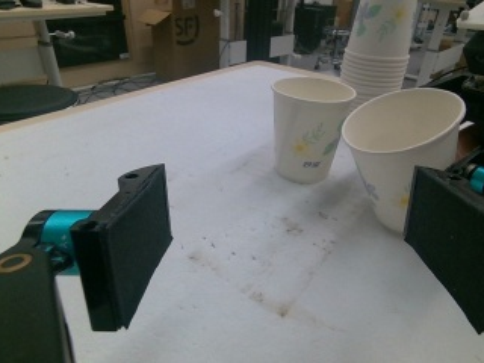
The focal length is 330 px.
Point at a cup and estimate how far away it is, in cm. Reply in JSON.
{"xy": [306, 153], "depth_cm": 28.2}
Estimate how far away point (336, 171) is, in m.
0.325
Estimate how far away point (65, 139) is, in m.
0.346
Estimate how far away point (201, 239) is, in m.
0.229
